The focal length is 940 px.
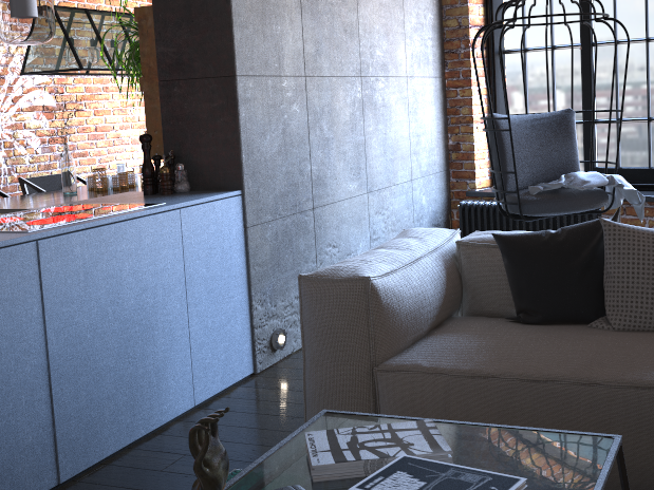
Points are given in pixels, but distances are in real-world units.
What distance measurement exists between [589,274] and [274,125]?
1779mm

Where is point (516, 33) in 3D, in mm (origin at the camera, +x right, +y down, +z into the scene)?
(8784, -9840, 42827)

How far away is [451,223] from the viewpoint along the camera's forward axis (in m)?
6.86

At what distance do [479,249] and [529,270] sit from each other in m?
0.32

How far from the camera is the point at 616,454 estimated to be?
2060 millimetres

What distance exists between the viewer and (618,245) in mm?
3112

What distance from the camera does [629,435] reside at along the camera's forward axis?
2678 millimetres

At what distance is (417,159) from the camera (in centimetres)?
618

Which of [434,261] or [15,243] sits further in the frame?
[434,261]

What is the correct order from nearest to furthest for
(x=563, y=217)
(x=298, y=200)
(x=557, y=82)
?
1. (x=298, y=200)
2. (x=563, y=217)
3. (x=557, y=82)

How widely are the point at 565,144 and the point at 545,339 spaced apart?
6.80ft

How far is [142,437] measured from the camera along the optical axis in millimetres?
3543

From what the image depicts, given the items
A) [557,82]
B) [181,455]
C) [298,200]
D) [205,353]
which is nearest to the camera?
[181,455]

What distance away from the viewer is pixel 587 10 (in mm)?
6151

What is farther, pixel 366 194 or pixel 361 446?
pixel 366 194

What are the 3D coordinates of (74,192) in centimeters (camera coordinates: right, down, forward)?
(-153, -32, 574)

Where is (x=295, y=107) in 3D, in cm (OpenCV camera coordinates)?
(-16, -68, 458)

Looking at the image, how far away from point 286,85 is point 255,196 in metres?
0.63

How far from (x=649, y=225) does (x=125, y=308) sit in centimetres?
368

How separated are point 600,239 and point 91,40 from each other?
139 inches

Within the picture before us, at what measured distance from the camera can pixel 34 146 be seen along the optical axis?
23.8 feet

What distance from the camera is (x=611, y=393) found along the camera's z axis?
8.85ft

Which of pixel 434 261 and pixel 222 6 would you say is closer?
pixel 434 261
